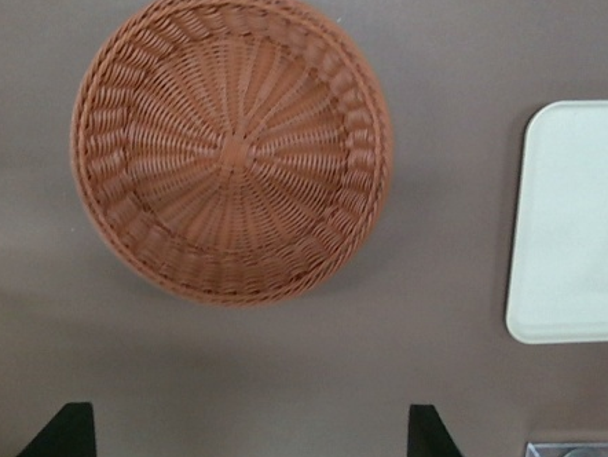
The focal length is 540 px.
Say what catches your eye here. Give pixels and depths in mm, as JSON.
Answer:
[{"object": "basket", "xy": [233, 158], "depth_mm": 528}]

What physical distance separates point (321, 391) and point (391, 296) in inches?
5.58

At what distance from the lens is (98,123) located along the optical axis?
488 mm

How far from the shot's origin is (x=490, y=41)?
51.9cm

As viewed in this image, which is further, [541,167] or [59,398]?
[59,398]

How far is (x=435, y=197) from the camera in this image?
56.0 centimetres

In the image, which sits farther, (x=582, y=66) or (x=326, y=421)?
(x=326, y=421)

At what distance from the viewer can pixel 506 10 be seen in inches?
20.16

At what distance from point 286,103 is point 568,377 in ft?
1.497

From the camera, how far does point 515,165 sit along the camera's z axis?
1.818 ft

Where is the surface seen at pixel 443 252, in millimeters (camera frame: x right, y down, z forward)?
(150, 26, 578)

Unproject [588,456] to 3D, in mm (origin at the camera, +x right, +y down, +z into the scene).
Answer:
(348, 280, 649)

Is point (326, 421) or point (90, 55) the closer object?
point (90, 55)

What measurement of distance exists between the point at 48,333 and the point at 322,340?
307 millimetres

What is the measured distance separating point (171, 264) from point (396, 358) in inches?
10.88

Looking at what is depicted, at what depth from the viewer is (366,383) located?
61.9cm

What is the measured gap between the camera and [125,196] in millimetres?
528

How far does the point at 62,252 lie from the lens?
1.845 feet
